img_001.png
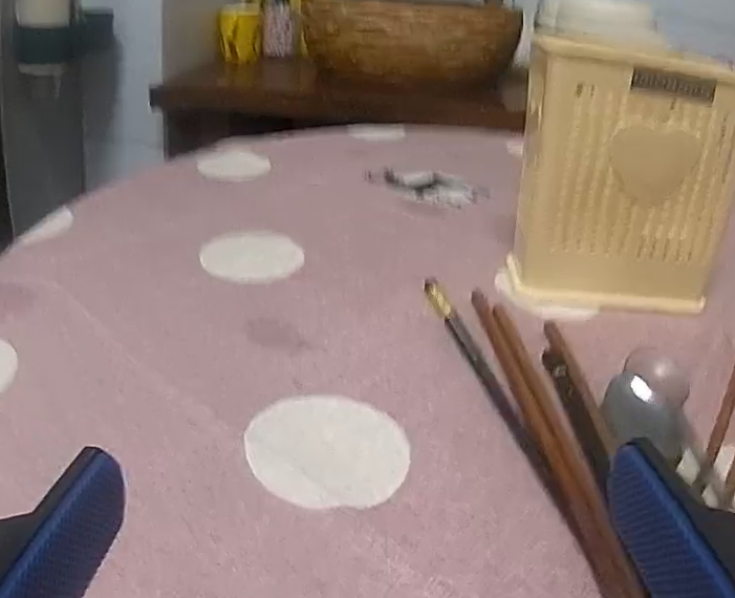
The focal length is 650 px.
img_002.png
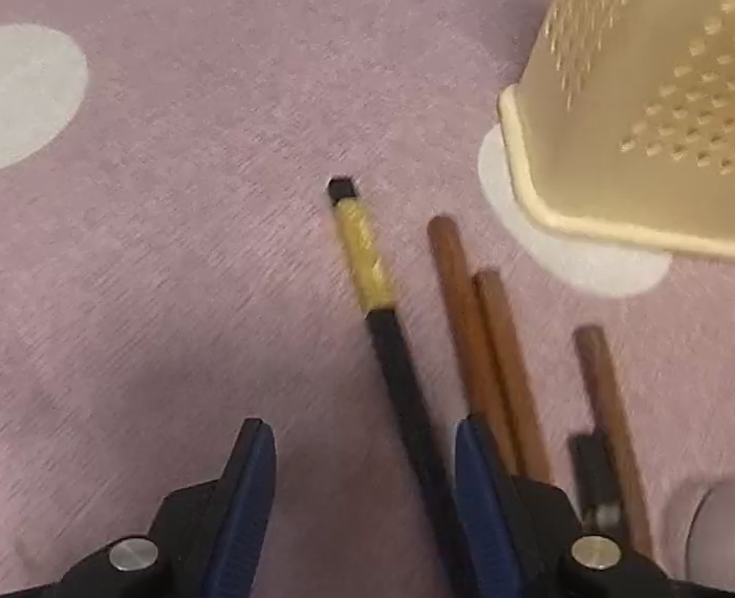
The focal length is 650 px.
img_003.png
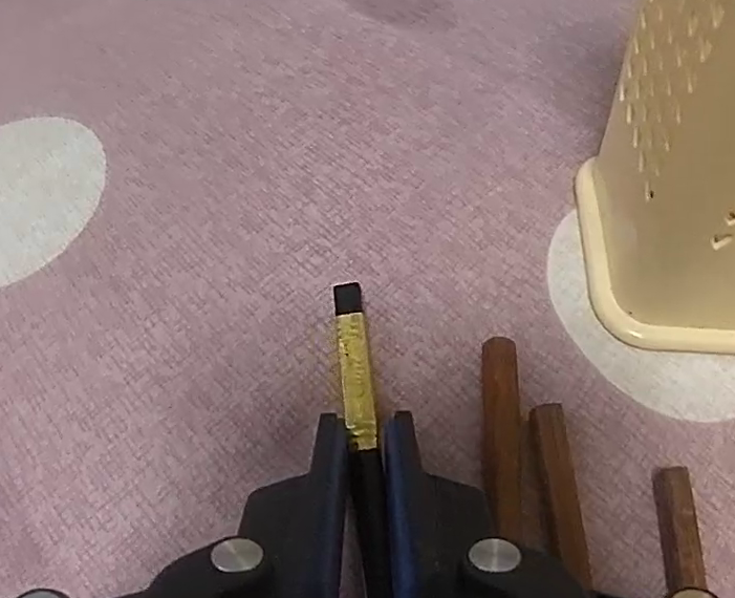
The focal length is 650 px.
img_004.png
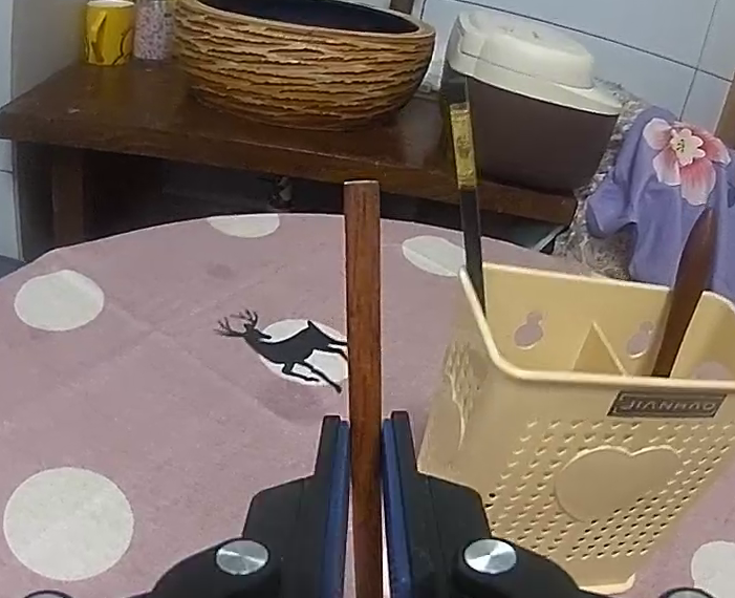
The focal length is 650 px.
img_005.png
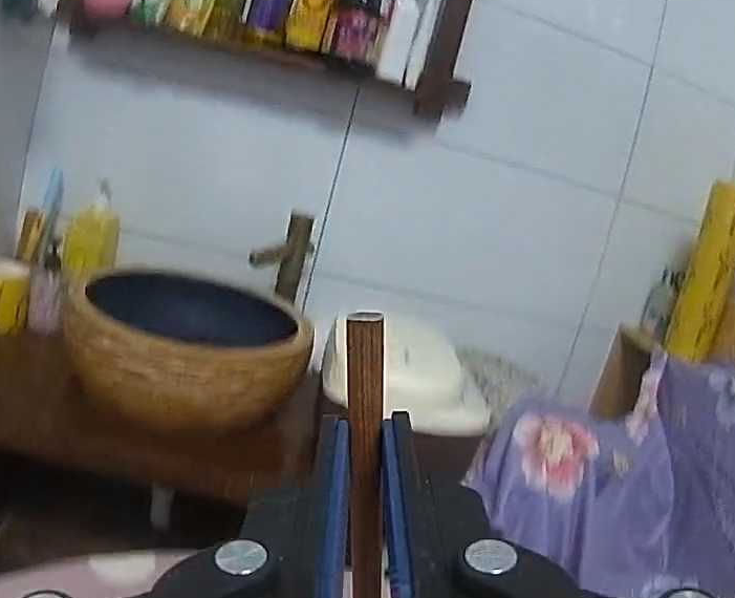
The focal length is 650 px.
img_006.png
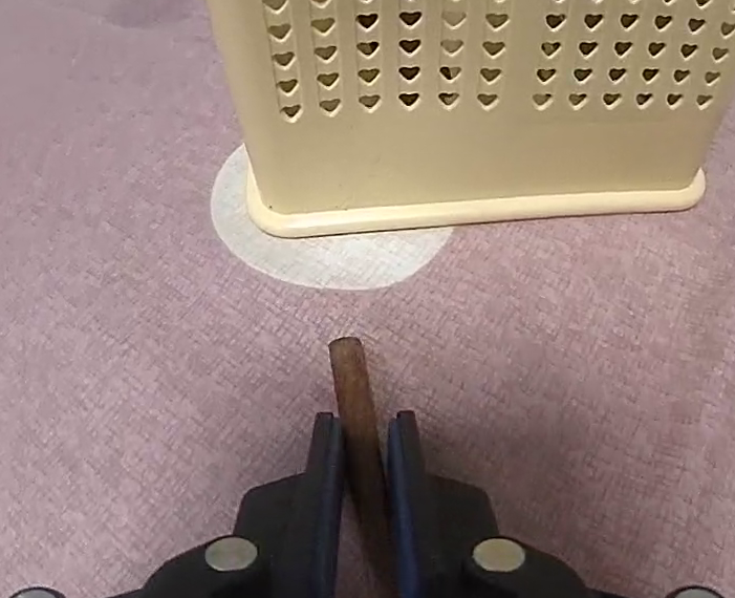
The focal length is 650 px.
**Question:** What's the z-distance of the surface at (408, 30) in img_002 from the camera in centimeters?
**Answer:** about 22.0 centimeters

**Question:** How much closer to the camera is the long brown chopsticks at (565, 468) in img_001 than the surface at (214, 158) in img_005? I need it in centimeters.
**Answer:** 89.3 centimeters

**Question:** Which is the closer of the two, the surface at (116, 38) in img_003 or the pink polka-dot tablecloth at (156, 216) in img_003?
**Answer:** the pink polka-dot tablecloth at (156, 216) in img_003

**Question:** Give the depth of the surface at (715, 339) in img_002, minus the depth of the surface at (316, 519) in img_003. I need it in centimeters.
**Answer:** 8.6 centimeters

